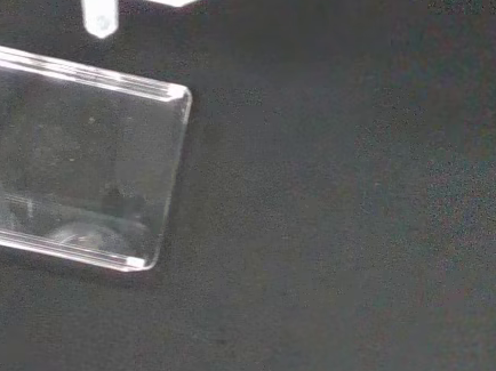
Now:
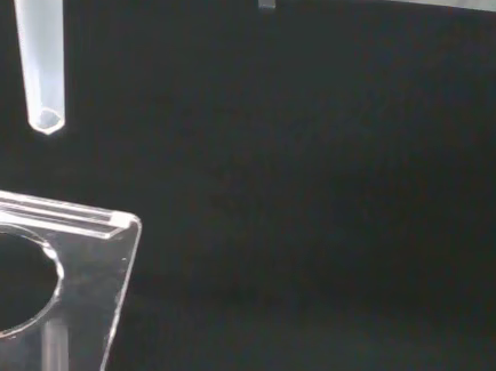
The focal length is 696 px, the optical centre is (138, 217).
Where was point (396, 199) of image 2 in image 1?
out of view
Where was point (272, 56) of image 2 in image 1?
out of view
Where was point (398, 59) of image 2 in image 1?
out of view
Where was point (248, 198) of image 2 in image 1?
out of view
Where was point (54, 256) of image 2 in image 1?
out of view
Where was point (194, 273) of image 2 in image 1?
out of view
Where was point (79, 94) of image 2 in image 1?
out of view
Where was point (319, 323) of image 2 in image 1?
out of view
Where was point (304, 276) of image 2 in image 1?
out of view
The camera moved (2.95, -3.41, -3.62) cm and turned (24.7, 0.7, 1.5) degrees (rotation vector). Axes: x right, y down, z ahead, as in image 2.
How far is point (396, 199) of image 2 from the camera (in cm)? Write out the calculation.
Same point in image 1: out of view, so can't triangulate
Estimated depth ≈ 52.9 cm
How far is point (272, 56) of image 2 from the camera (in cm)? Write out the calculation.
Same point in image 1: out of view, so can't triangulate
Estimated depth ≈ 66.1 cm
